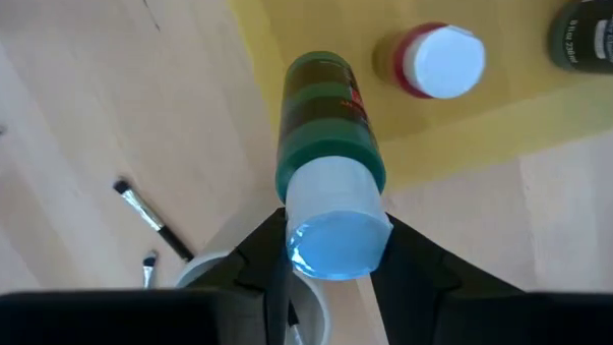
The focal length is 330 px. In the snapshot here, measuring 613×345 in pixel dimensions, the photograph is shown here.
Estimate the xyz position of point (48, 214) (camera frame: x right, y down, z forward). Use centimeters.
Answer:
(-22.1, 3.6, 27.8)

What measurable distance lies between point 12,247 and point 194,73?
0.238 metres

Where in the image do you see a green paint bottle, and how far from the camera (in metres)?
(327, 128), 0.096 metres

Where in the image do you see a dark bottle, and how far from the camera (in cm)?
[593,26], 17.4 cm

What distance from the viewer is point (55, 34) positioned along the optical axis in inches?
8.94

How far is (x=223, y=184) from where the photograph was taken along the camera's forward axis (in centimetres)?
25.9

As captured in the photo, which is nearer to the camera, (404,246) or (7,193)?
(404,246)

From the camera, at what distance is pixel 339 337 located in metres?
0.305

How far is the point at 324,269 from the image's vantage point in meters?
0.086

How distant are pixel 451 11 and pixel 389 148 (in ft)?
0.316

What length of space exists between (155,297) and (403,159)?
0.750 ft

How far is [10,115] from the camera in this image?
0.818 ft

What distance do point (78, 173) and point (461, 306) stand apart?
0.297m

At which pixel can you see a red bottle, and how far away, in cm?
(440, 61), 12.8 cm

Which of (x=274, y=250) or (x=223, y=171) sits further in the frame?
(x=223, y=171)

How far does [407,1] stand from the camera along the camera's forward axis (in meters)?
0.208

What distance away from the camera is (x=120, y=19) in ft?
0.728

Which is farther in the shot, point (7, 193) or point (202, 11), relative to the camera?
point (7, 193)

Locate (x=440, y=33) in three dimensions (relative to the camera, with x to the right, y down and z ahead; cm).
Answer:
(5.2, -5.4, 12.6)

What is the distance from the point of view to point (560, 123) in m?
0.230
